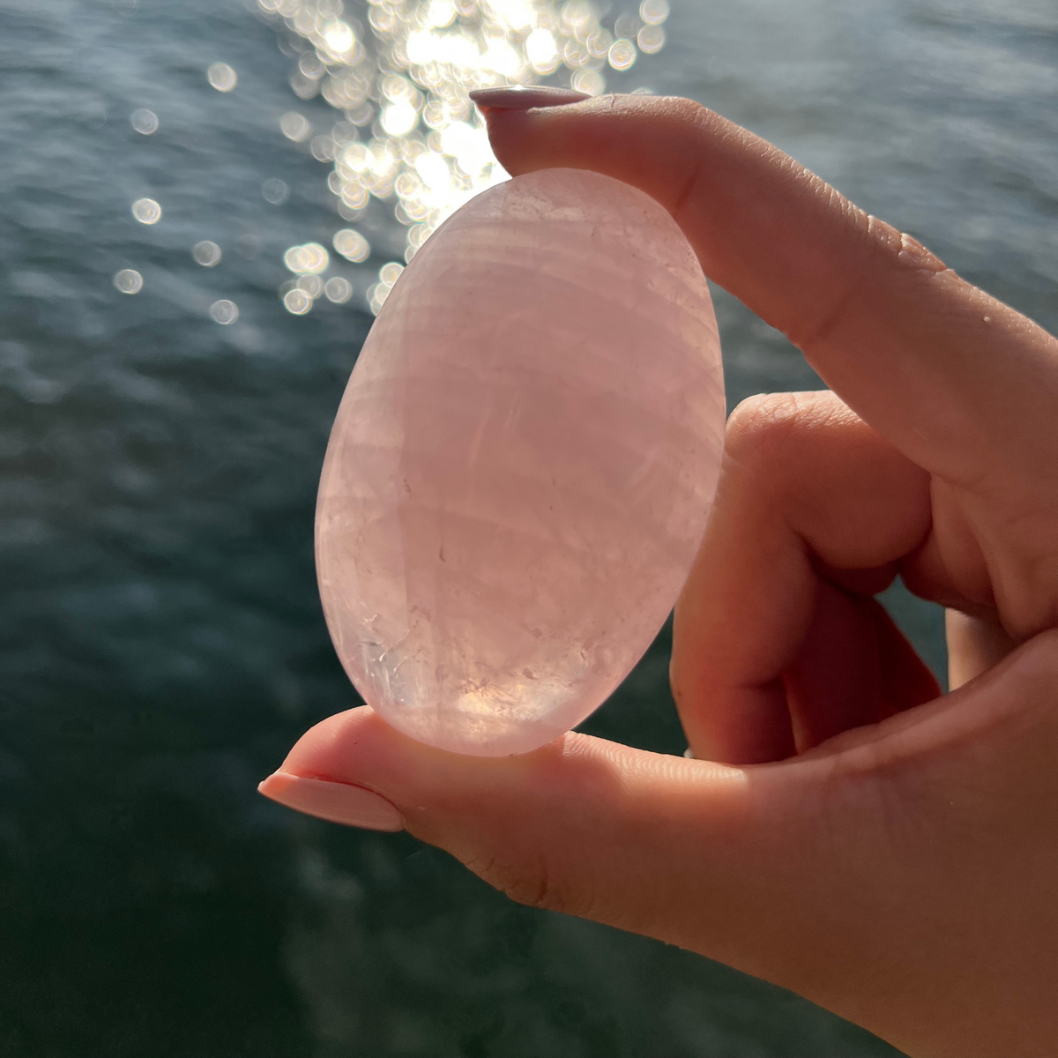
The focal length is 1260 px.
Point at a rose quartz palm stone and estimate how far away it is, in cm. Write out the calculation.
Pixel: (519, 465)
Edge pixels: (439, 745), (604, 178)
Span in pixels = sqrt((604 - 439)**2 + (745 - 178)**2) = 591 px
True span ~ 6.7 cm
Distance = focal length * true span / span in pixels = 1260 * 6.7 / 591 = 14.3 cm
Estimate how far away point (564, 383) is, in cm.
13.9
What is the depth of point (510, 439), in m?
0.14
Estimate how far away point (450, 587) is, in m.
0.14
